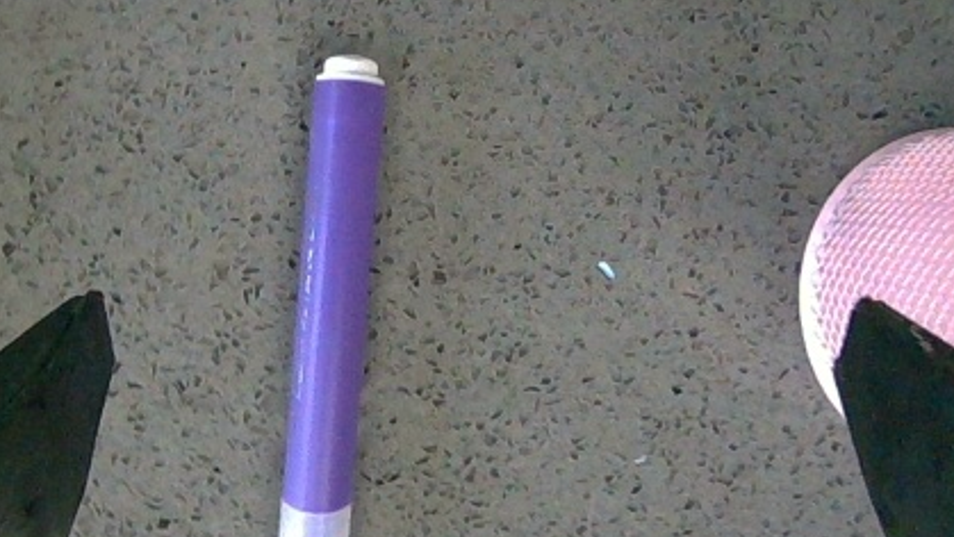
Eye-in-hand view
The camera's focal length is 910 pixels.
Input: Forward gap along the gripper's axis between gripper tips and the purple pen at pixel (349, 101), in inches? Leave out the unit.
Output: 4.0
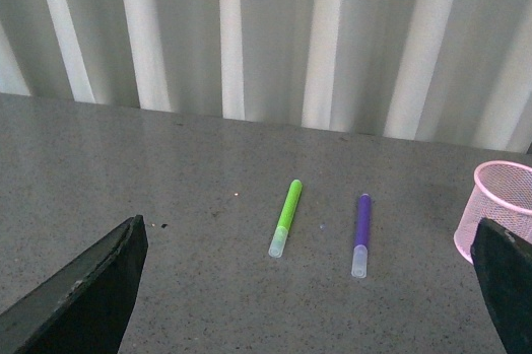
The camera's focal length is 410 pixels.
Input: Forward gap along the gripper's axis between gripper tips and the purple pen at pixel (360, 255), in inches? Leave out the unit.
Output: 10.1
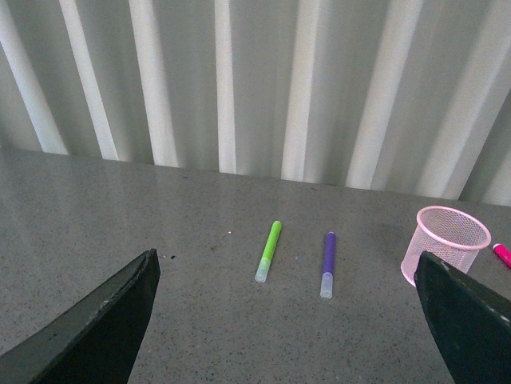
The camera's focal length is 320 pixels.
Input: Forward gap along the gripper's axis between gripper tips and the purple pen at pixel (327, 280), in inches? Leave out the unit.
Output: 10.1
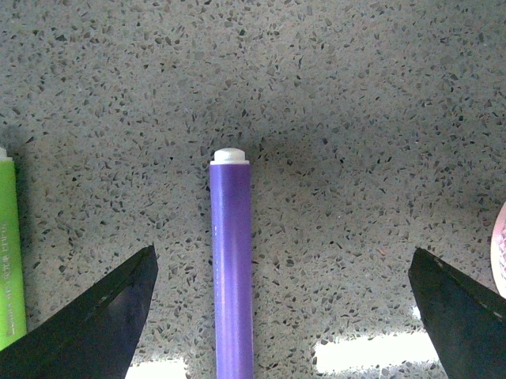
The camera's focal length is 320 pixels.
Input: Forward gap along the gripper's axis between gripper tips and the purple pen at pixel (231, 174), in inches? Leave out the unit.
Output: 1.2
